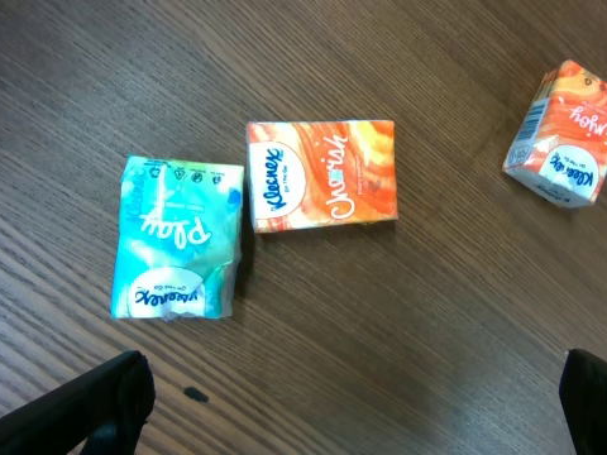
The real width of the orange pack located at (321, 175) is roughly five centimetres.
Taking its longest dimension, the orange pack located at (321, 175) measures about seven centimetres.
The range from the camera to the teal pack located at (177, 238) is seventeen centimetres.
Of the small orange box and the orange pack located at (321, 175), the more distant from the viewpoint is the small orange box.
